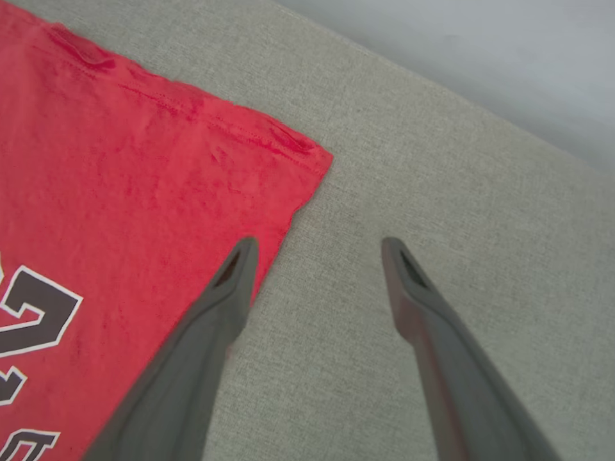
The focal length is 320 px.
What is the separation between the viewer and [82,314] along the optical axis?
7.63 inches

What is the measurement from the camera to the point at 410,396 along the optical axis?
0.203m

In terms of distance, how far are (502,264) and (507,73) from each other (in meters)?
0.237

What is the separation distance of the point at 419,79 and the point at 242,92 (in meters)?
0.133

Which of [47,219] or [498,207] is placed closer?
[47,219]

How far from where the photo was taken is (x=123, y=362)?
19.3 cm

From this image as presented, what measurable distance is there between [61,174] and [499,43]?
0.395 m

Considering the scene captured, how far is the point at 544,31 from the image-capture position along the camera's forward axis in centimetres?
26.7

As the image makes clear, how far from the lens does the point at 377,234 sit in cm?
21.1

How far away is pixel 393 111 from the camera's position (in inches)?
8.91

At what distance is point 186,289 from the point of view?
7.78 inches

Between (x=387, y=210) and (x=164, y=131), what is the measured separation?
0.159m

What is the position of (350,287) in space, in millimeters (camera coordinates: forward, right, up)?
(206, 28, -37)

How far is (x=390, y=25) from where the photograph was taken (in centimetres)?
34.3

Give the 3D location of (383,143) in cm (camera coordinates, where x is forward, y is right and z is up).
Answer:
(22.1, 5.4, 6.3)

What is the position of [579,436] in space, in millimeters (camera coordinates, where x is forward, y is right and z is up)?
(212, 197, -150)

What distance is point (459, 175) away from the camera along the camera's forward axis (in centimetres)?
22.3

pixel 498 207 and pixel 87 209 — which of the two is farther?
pixel 498 207

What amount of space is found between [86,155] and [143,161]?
0.037 metres

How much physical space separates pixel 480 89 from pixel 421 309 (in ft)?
1.266
